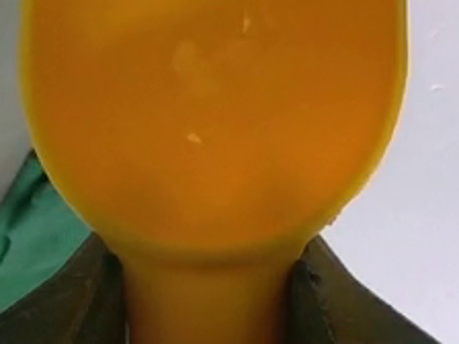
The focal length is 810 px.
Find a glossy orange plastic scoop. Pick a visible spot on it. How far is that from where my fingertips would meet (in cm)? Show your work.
Where the fingertips would meet: pixel (209, 224), depth ≈ 14.9 cm
Glossy orange plastic scoop: pixel (214, 56), depth ≈ 10.5 cm
Ahead = object depth - fingertip depth = 10.5 - 14.9 = -4.4 cm
Right of the fingertips ≈ 0.2 cm
Down from the fingertips ≈ -2.8 cm
Straight-line distance = √(ahead² + right² + down²) = √((-4.4)² + 0.2² + (-2.8)²) = 5.2 cm
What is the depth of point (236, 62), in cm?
10.5
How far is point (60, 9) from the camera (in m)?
0.101
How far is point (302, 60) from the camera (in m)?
0.106
